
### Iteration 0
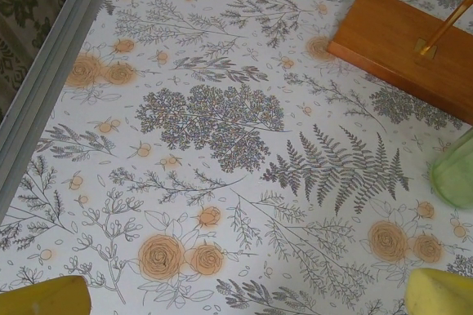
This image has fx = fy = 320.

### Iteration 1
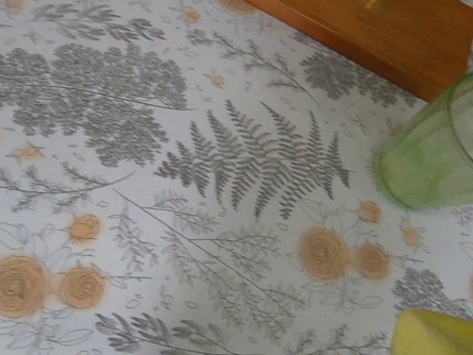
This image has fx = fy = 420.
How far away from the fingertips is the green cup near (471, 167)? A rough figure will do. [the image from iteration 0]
11 inches
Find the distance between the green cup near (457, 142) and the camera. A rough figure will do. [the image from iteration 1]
10 inches
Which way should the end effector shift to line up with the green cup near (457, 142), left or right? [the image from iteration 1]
right
